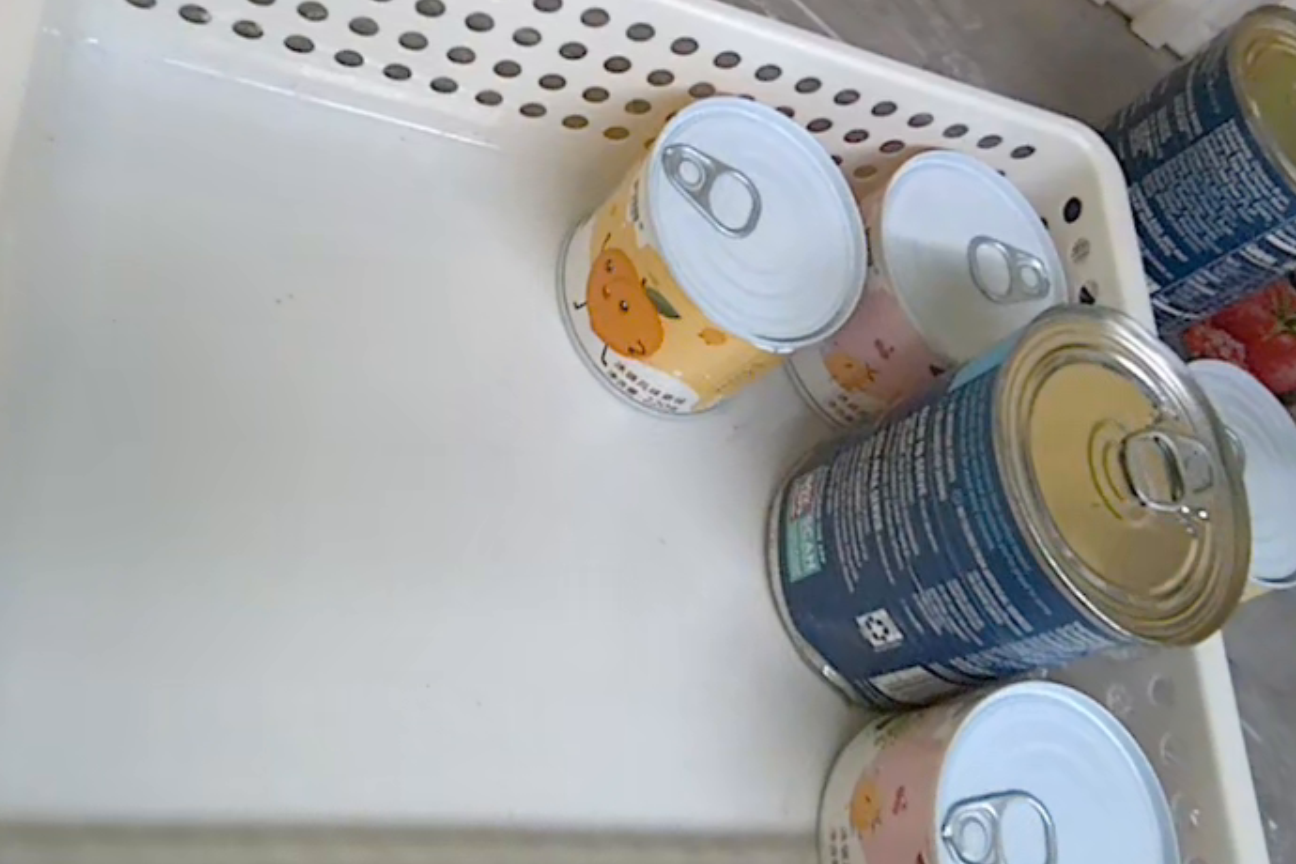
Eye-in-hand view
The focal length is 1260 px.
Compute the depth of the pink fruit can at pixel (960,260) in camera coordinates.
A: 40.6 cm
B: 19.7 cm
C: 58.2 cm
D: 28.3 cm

A

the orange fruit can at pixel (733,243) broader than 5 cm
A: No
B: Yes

B

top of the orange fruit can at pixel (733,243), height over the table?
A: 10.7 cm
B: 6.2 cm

B

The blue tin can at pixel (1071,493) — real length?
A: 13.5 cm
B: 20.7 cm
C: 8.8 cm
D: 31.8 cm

A

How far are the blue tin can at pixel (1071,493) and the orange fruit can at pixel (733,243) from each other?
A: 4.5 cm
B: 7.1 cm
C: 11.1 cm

C

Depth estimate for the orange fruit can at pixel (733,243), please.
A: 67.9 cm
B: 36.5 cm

B

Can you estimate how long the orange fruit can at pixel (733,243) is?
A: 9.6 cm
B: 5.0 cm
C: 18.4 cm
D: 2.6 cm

A

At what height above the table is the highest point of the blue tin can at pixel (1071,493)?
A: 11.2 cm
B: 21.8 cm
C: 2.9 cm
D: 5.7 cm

A

